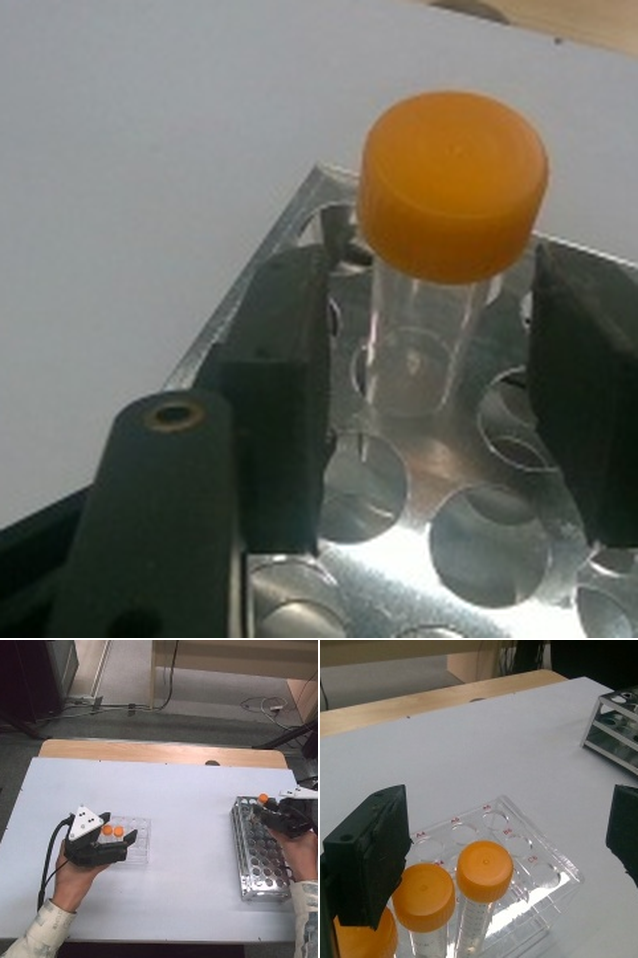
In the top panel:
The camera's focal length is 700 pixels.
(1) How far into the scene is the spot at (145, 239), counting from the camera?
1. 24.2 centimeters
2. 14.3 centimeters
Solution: 1. 24.2 centimeters
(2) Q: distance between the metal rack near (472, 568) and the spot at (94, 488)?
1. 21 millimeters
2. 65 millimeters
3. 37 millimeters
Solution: 2. 65 millimeters
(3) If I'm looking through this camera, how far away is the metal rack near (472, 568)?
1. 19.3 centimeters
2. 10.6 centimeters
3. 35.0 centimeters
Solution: 2. 10.6 centimeters
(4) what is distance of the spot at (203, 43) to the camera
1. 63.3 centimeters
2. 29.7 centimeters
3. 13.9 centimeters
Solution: 2. 29.7 centimeters
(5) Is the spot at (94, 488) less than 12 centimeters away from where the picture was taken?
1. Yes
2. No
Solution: 1. Yes
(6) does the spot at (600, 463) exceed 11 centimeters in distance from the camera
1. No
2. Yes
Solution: 1. No
